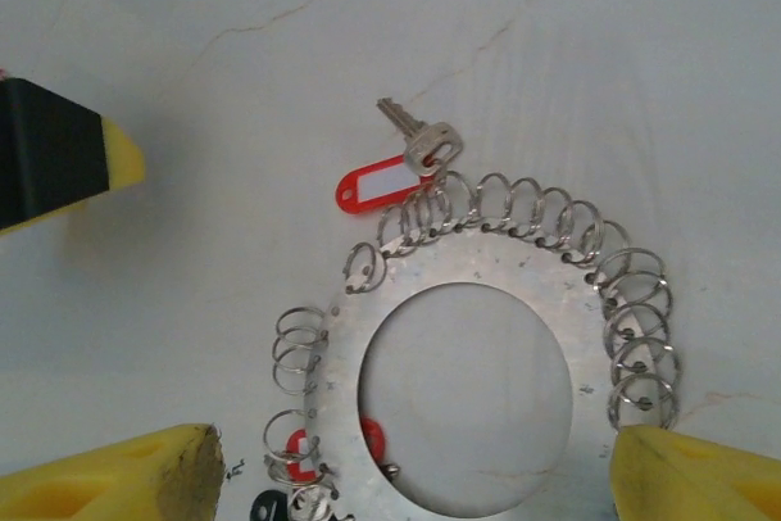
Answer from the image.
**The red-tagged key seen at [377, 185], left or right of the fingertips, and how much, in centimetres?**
1.7 centimetres to the left

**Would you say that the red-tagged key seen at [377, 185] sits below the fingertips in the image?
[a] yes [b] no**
b

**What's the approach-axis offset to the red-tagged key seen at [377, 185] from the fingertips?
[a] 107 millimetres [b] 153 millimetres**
b

